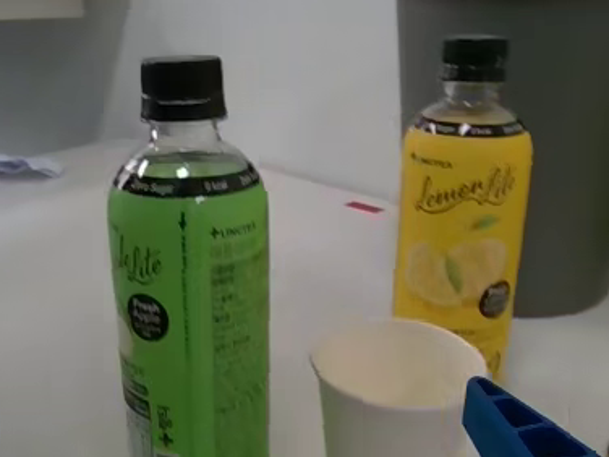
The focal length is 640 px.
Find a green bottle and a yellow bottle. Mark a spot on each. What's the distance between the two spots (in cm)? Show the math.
Green bottle: at (188, 234), depth ≈ 22.1 cm
Yellow bottle: at (467, 175), depth ≈ 30.0 cm
Offset across the image ≈ 12.9 cm
Depth offset = 30.0 − 22.1 = 7.9 cm
Total distance = √(offset across the image² + depth offset²) = √(12.9² + 7.9²) = 15.1 cm
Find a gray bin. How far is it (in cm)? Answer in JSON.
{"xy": [564, 67], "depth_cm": 39.0}
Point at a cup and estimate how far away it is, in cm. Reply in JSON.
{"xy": [391, 409], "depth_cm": 23.7}
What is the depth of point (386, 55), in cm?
71.1
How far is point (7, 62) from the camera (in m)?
1.357
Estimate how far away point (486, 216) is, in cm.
30.5
